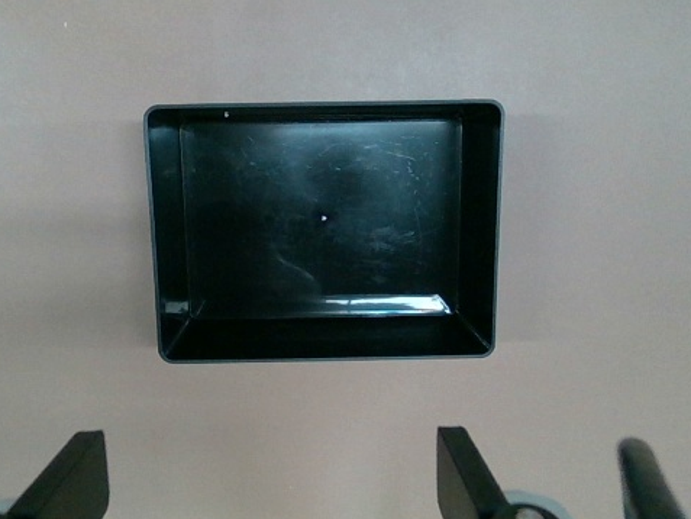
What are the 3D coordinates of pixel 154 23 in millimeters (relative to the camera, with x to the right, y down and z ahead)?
(-200, -246, 560)

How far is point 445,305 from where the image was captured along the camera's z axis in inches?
24.71

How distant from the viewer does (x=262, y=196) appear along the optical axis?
1.941 ft

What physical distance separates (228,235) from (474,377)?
32.8cm

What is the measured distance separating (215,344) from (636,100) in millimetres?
511

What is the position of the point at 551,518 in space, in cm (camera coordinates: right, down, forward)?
(3.8, 4.8, 10.8)

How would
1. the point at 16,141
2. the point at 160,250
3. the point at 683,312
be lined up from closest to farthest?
1. the point at 160,250
2. the point at 16,141
3. the point at 683,312

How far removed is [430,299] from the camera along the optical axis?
2.056 ft

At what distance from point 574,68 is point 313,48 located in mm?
276

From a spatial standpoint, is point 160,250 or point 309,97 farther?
point 309,97

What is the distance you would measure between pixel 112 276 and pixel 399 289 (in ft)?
1.05

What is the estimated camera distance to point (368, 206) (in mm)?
603

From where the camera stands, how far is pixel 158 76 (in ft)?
1.88

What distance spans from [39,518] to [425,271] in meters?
0.53

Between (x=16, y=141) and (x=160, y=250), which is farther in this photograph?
(x=16, y=141)

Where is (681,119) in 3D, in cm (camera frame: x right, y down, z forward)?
(36.0, -15.1, 61.4)

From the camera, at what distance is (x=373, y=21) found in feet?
1.88

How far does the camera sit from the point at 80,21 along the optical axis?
555mm

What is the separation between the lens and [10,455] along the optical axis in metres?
0.66

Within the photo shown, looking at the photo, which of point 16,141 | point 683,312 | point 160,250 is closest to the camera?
point 160,250

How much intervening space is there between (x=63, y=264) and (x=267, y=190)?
0.815ft

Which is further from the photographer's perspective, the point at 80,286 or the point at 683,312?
the point at 683,312

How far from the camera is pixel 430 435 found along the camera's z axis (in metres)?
0.68
